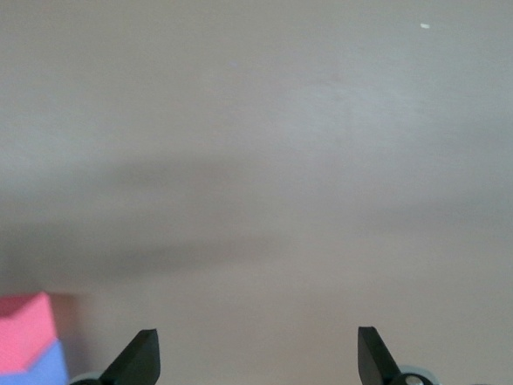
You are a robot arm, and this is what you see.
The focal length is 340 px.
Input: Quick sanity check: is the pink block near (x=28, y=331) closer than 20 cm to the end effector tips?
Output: Nope
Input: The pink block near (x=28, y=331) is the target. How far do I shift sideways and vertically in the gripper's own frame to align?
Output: 25.7 cm left, 9.0 cm down
